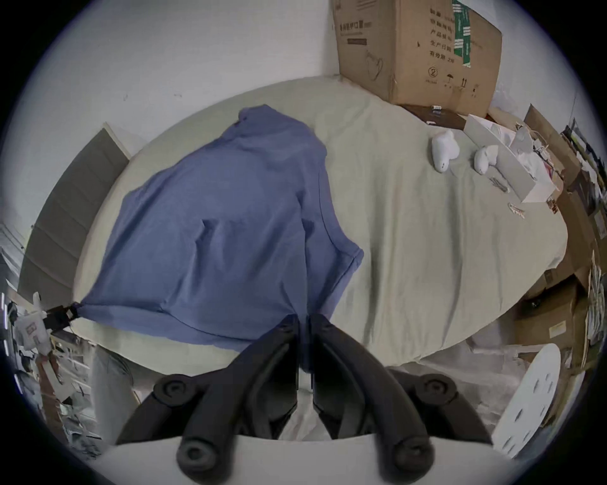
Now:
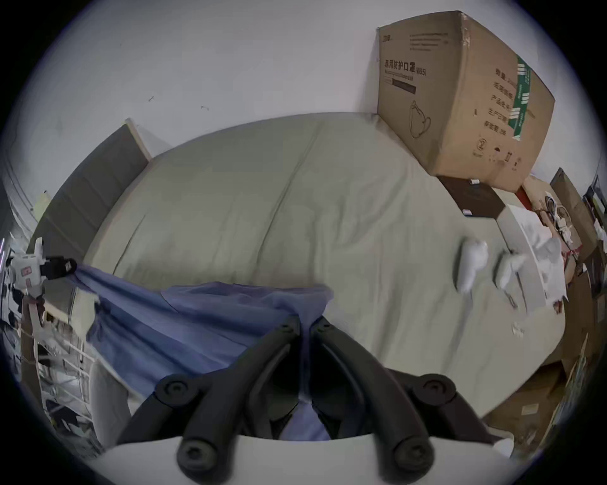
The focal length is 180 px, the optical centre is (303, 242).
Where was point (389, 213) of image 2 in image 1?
[356, 125]
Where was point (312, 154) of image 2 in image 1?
[282, 105]
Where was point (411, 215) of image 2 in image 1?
[377, 124]
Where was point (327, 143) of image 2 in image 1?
[295, 96]
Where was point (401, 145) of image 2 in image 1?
[363, 89]
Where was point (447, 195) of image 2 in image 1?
[409, 113]
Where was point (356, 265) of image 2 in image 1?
[332, 156]
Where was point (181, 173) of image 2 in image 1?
[164, 151]
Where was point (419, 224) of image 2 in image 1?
[385, 129]
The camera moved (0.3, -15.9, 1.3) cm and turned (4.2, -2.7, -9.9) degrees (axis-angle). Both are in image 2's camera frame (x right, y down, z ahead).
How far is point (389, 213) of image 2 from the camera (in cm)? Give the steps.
Match in image 1: (356, 125)
Lens distortion: too large to triangulate
Depth ≈ 34.4 cm
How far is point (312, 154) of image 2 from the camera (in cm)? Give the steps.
Match in image 1: (282, 105)
Lens distortion: too large to triangulate
Depth ≈ 50.4 cm
